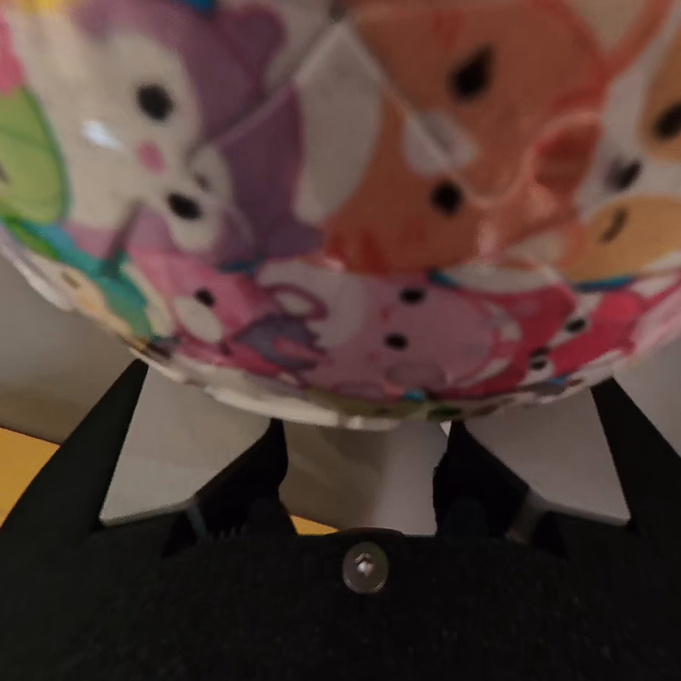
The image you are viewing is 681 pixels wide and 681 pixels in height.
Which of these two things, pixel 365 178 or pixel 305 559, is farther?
pixel 305 559

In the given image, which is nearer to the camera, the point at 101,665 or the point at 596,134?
the point at 596,134

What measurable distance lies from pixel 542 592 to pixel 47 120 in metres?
0.070

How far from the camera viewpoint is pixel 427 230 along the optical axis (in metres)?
0.030

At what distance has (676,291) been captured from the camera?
0.037 metres

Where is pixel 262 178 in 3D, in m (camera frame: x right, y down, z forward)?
(-0.006, -0.013, 0.029)

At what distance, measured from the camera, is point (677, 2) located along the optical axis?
0.066ft

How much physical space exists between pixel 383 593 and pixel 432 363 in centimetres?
2.9

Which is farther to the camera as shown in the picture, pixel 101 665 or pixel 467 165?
pixel 101 665

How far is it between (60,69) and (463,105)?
0.028m

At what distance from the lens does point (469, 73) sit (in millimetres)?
22

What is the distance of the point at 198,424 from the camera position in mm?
77

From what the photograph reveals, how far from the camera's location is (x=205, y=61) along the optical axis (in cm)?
2.4

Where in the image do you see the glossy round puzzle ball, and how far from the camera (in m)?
(360, 144), 0.026 m

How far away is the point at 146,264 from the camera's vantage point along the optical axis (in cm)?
3.8

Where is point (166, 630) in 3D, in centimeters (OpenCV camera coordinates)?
(-2.0, 3.3, 4.9)

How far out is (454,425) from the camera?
0.246 ft
